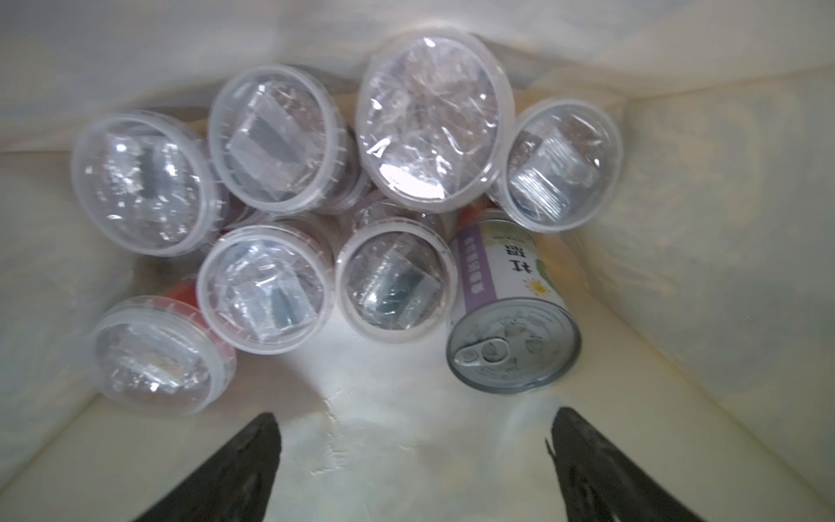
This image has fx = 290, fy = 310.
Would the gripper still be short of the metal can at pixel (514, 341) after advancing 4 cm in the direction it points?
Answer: Yes.
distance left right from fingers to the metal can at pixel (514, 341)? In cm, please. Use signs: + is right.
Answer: 5.1
